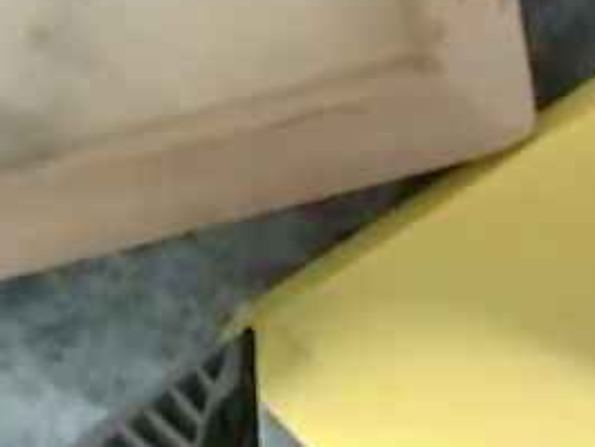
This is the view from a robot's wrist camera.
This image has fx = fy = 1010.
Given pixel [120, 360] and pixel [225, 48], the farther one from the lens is pixel [120, 360].
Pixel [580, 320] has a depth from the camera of 121 mm.
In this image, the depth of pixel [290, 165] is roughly 113 mm.
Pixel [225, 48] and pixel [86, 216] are 24 mm apart.
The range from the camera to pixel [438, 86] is 110 mm.
